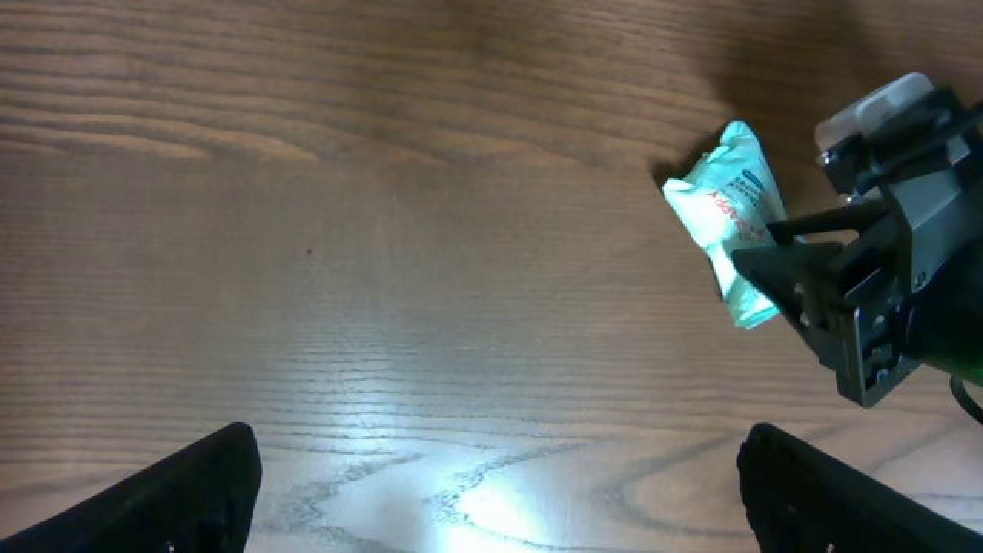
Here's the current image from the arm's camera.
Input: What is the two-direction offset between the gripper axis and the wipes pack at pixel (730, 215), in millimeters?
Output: right by 146 millimeters, down by 29 millimeters
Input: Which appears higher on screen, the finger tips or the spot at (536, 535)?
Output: the finger tips
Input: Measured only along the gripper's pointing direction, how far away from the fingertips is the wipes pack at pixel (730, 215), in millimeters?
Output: 224 millimeters
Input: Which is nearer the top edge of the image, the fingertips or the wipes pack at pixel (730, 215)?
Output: the wipes pack at pixel (730, 215)
